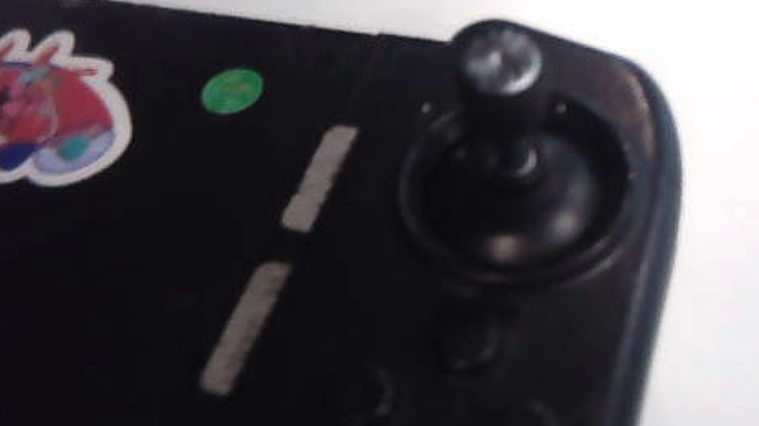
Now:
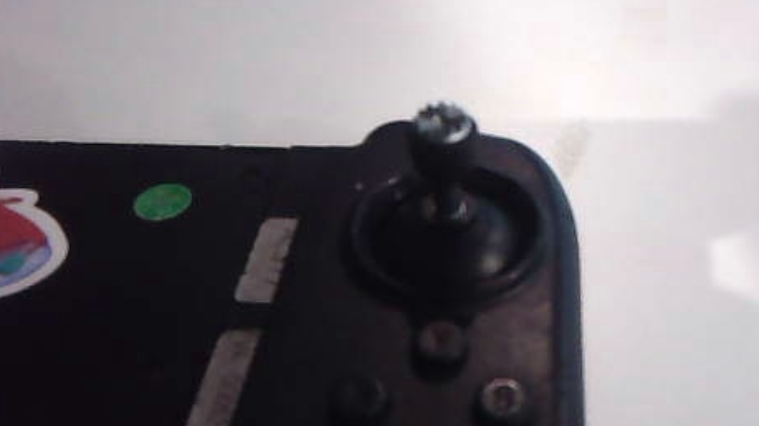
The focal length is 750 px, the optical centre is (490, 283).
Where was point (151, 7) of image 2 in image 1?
out of view
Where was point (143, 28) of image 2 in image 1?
out of view
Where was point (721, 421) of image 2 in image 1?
out of view
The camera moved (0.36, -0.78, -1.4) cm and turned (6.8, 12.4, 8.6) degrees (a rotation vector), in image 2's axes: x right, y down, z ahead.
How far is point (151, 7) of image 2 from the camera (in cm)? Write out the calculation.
Same point in image 1: out of view, so can't triangulate
Depth ≈ 22.1 cm
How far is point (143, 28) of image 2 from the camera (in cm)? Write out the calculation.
Same point in image 1: out of view, so can't triangulate
Depth ≈ 21.5 cm
